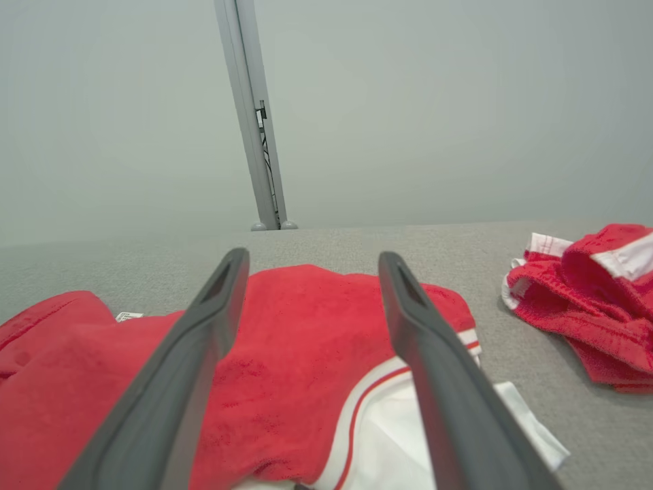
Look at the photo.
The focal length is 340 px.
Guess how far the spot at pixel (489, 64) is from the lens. Estimated at 551 millimeters.
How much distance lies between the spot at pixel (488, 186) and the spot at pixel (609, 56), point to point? Roughly 274 millimeters in a straight line.
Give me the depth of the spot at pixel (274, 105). Estimated at 618 millimeters.
